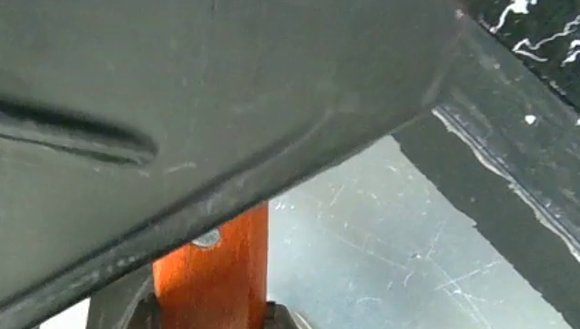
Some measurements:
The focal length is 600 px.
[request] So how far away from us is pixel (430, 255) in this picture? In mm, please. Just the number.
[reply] 501
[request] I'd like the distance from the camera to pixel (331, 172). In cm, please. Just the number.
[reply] 55.4
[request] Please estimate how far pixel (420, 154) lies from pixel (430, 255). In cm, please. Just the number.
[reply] 9.4
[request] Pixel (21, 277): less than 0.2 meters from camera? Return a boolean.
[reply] true
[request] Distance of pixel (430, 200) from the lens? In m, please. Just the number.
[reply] 0.474
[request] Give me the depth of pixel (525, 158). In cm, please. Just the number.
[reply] 40.0
